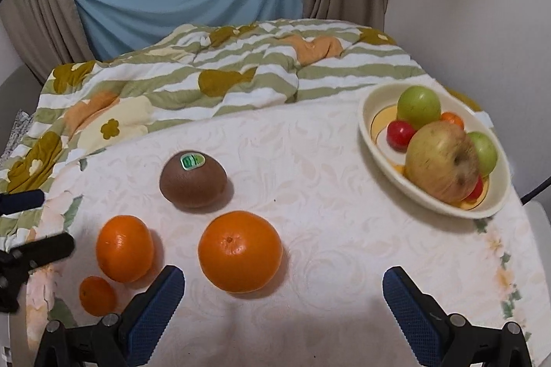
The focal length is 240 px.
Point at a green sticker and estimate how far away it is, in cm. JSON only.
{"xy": [192, 161], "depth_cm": 18.9}
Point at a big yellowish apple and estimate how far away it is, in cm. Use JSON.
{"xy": [441, 161], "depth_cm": 14.9}
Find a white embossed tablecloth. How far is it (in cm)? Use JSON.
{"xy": [320, 209], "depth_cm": 20.6}
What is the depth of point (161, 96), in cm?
57.6
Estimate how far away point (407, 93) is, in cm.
22.1
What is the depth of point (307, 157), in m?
0.236
